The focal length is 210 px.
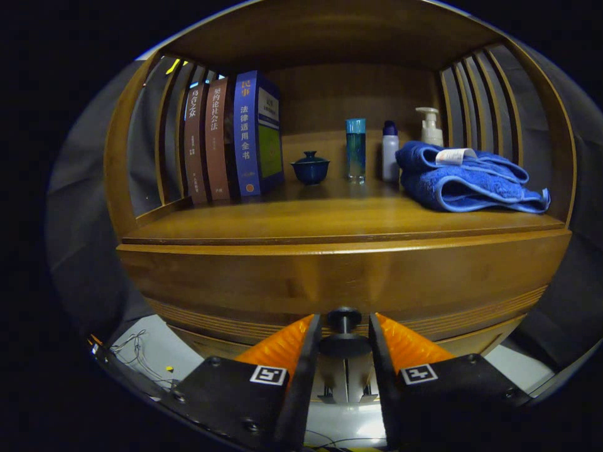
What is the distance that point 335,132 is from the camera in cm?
42.4

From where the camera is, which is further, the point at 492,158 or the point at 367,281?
the point at 492,158

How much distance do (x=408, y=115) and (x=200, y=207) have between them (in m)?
0.488

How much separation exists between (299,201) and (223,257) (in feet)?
0.445

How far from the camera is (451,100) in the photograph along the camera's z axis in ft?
0.951

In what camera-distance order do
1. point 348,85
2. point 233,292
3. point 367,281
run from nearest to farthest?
point 367,281
point 233,292
point 348,85

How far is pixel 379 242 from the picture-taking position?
122mm

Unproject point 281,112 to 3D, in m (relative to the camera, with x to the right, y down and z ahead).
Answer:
(-0.064, -0.313, 0.424)

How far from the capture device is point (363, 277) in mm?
119

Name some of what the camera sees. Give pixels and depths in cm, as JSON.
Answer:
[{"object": "lidded cup", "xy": [310, 169], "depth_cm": 34.5}, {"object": "blue towel", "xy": [466, 179], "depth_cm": 14.3}, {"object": "countertop", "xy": [328, 219], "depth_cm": 16.6}]

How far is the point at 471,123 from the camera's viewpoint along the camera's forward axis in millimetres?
243

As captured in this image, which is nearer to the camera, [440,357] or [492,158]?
[440,357]

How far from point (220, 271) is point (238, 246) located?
0.98 inches

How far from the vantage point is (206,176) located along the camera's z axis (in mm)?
321

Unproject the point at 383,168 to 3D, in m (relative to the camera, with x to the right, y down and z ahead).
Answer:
(0.153, -0.130, 0.360)

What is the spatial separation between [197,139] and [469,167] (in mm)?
386

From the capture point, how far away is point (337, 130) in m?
0.421

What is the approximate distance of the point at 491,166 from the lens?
14.2cm
